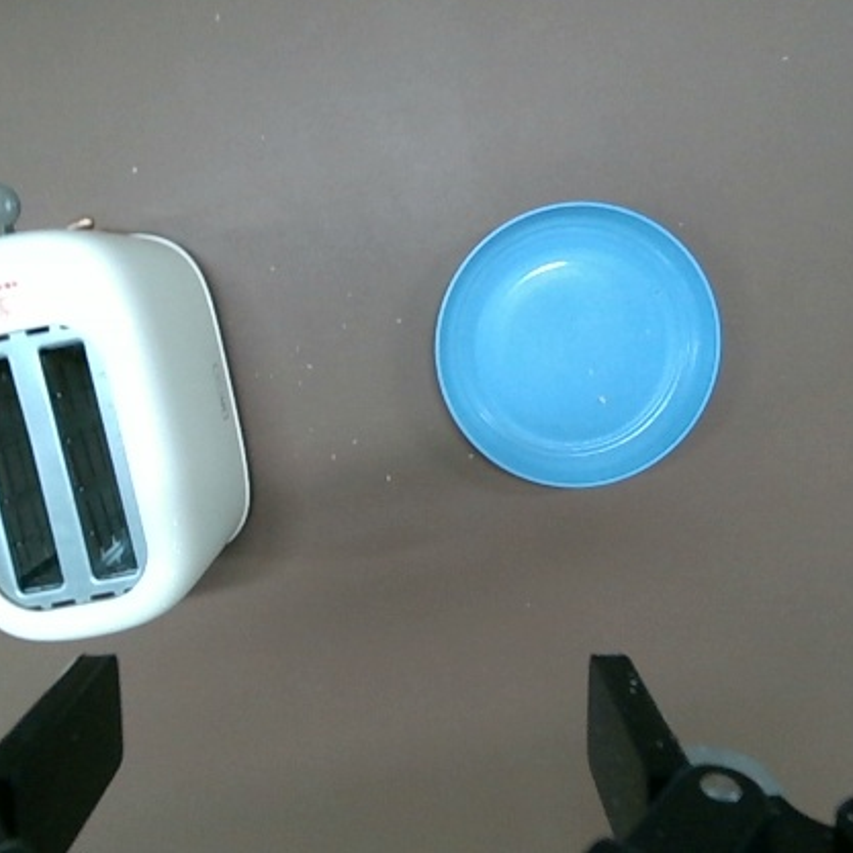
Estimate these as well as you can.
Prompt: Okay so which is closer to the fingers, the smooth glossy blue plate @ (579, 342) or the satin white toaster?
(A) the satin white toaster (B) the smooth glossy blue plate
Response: A

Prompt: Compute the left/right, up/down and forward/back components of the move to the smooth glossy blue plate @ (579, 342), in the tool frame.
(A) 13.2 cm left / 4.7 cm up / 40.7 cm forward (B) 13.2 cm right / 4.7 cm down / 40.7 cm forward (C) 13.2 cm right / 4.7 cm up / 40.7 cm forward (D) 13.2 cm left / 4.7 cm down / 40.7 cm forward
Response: C

